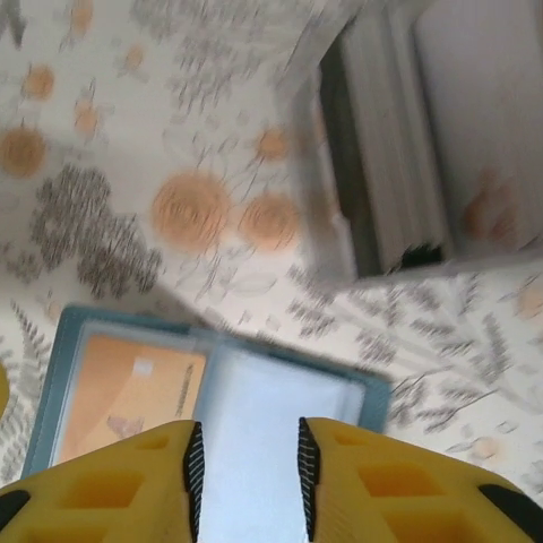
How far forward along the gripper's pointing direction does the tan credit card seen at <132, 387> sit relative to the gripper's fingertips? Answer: 3.5 inches
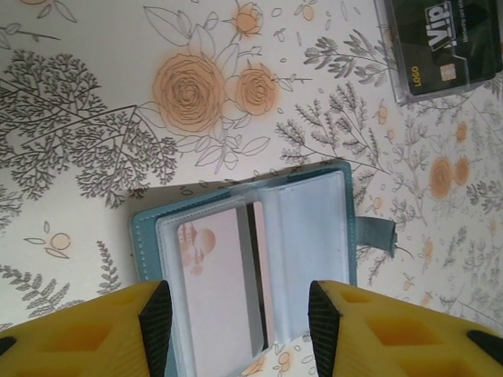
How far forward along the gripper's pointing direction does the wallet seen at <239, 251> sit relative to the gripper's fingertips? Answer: 3.1 inches
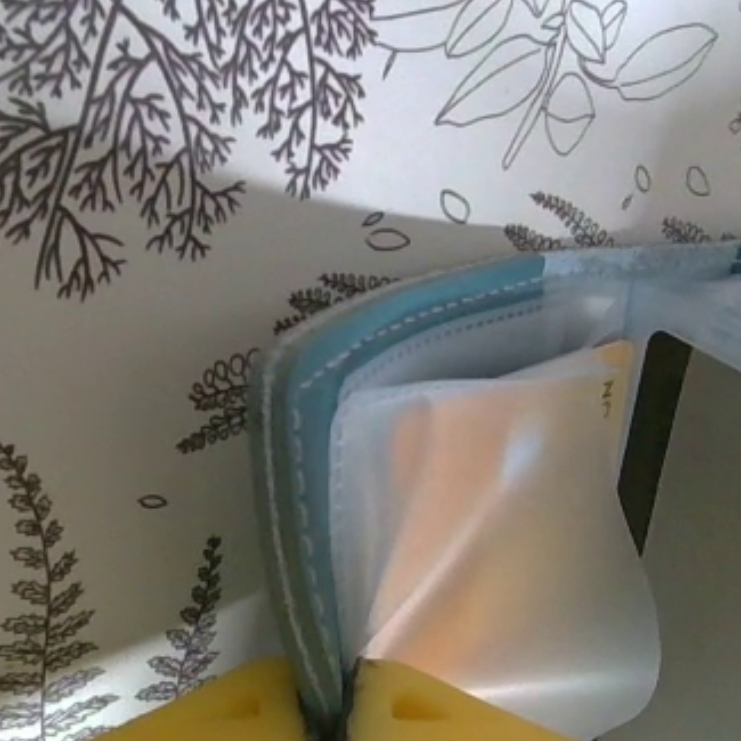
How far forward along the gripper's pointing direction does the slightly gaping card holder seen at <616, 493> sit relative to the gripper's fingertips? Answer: 1.2 inches
